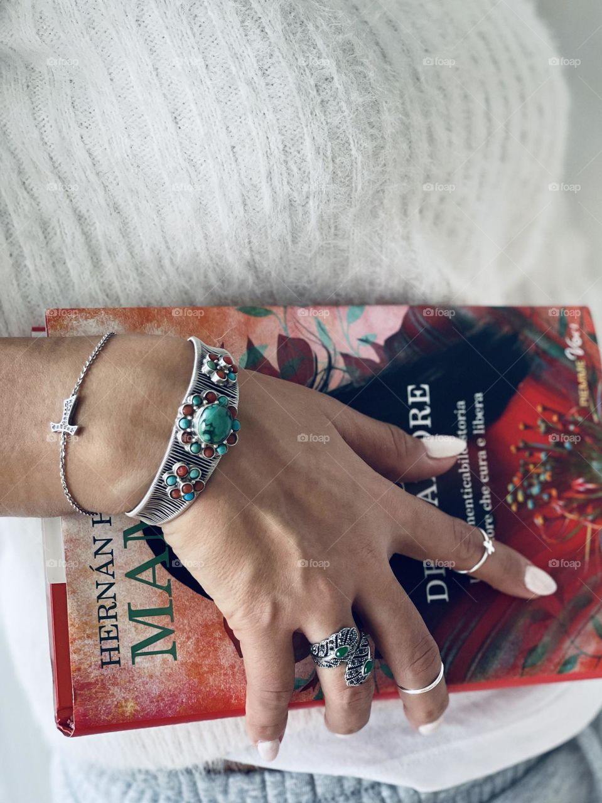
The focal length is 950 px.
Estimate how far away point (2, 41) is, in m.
0.333
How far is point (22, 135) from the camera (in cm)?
32.8
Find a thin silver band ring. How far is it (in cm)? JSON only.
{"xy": [484, 556], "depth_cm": 34.4}
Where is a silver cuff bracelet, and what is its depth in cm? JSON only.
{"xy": [194, 436], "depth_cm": 29.6}
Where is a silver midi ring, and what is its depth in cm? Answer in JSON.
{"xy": [344, 654], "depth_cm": 31.8}
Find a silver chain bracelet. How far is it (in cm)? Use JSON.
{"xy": [72, 428], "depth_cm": 29.2}
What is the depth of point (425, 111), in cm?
36.4
